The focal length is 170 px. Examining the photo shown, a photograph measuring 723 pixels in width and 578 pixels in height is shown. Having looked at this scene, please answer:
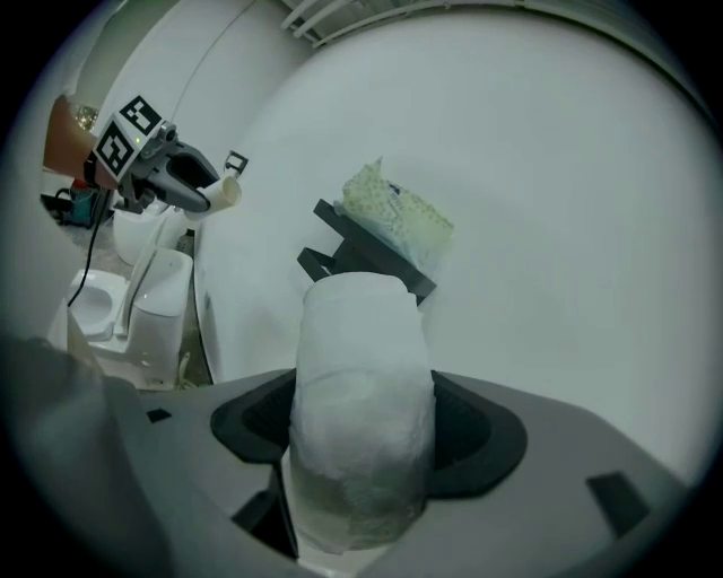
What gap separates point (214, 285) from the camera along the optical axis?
0.685 metres

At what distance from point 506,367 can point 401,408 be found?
200mm

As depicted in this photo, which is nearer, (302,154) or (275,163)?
(302,154)

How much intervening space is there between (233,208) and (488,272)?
1.002 m

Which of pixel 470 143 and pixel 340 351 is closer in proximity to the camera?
pixel 340 351

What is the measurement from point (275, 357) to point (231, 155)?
1093 millimetres

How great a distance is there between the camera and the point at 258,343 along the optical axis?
1.397ft

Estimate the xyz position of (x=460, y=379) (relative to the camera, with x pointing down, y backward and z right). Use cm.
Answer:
(4.2, -6.6, 4.4)

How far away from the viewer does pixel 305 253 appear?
0.747 feet

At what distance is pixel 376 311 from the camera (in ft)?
0.247

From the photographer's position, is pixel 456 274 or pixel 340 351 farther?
pixel 456 274

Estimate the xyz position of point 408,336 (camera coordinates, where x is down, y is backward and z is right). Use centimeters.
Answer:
(2.2, -7.3, 2.0)

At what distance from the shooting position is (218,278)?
0.653 metres

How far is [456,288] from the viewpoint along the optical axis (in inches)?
7.97

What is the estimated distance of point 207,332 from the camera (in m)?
0.714

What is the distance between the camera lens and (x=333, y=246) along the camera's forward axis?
1.026 feet

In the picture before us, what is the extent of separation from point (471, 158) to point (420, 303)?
0.235m

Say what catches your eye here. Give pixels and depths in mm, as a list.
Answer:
- soft white paper roll (362, 339): 68 mm
